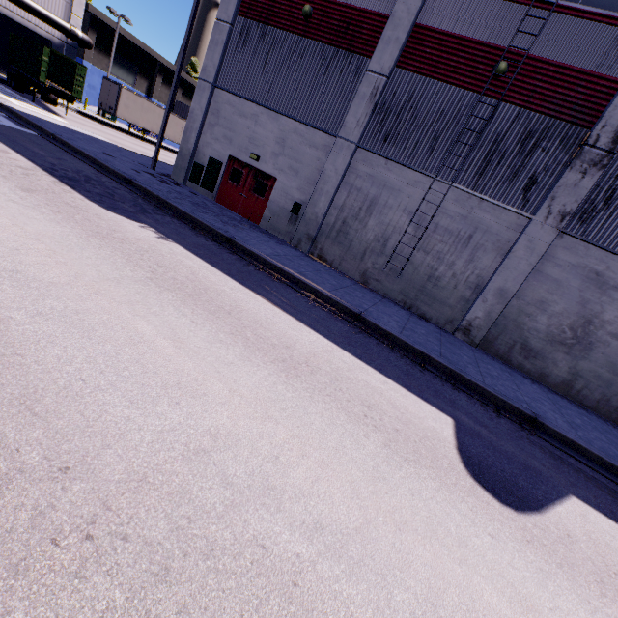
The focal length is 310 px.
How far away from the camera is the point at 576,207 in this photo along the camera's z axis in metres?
10.2

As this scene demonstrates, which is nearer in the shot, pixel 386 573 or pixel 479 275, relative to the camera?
pixel 386 573

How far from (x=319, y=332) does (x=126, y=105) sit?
116ft

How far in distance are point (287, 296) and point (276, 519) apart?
6.01 m

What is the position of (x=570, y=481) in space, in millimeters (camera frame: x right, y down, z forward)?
(5039, 3325, 5961)

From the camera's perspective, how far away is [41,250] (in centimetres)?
499

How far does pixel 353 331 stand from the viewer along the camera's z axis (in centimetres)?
820

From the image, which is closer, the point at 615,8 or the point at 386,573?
the point at 386,573

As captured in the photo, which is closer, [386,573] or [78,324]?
[386,573]

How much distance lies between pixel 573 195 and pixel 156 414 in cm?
1333

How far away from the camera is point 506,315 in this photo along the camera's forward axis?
11.6 meters

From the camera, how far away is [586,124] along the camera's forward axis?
9961 millimetres

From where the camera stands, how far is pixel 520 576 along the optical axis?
338 cm

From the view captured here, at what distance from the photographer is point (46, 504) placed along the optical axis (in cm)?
213

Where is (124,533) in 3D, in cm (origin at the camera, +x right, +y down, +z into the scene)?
(-130, 158, 218)

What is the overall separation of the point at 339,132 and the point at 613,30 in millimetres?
8794

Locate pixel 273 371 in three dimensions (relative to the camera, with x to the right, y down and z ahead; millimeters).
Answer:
(-552, 976, 4844)

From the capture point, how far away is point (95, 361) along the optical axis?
11.3ft

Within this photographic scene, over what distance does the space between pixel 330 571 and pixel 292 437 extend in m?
1.38

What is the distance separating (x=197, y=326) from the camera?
5.02 metres

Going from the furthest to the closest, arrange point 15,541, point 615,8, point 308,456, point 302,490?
point 615,8, point 308,456, point 302,490, point 15,541

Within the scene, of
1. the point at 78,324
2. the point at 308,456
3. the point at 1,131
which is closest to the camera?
the point at 308,456

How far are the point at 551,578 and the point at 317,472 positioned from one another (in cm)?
299
